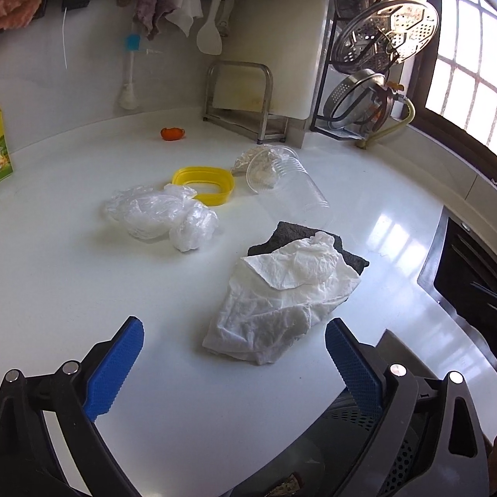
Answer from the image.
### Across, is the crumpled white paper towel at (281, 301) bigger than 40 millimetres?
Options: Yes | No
Yes

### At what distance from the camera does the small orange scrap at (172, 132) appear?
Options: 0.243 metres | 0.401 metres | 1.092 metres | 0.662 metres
0.401 metres

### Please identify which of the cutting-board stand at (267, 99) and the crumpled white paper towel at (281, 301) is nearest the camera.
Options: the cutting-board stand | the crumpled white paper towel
the crumpled white paper towel

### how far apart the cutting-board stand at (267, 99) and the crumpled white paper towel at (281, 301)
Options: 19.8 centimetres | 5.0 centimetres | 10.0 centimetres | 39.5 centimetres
39.5 centimetres

